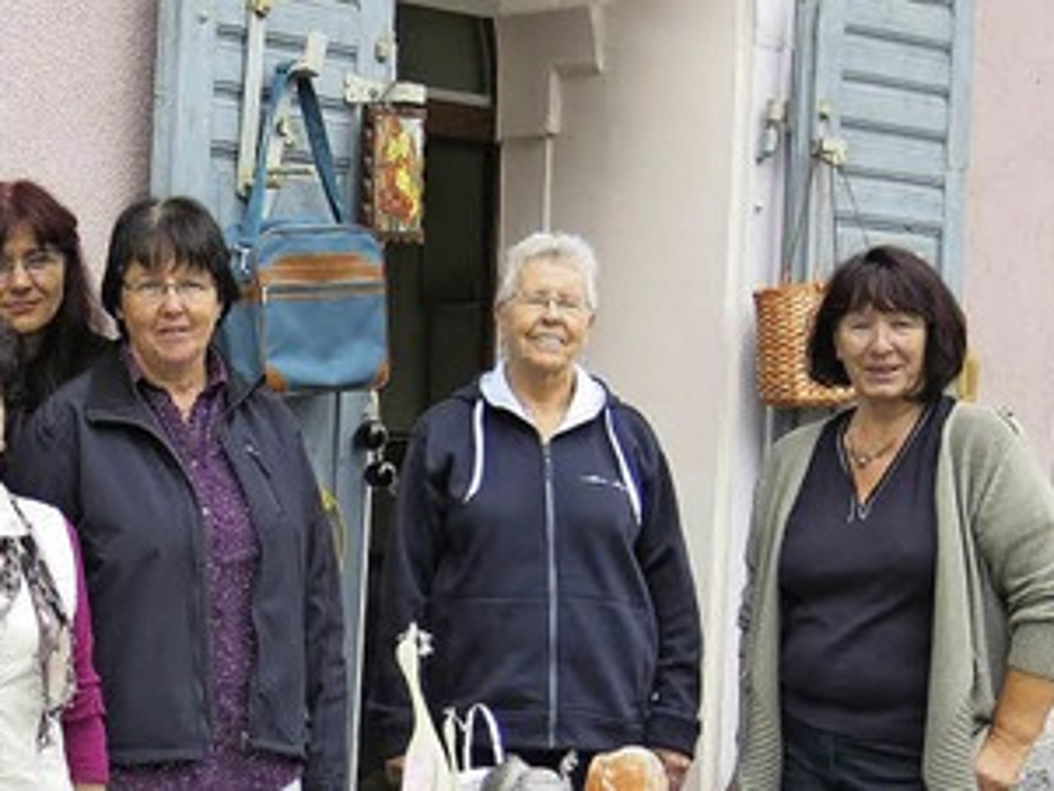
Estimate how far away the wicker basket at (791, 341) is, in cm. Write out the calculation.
Opposite edges: (803, 281), (803, 409)
True span ≈ 32.1 cm
Span in the image = 409 − 281 = 128 px
Focal length ≈ 2220 px
Depth = focal length × true span ÷ span in the image = 2220 × 32.1 ÷ 128 = 556.7 cm
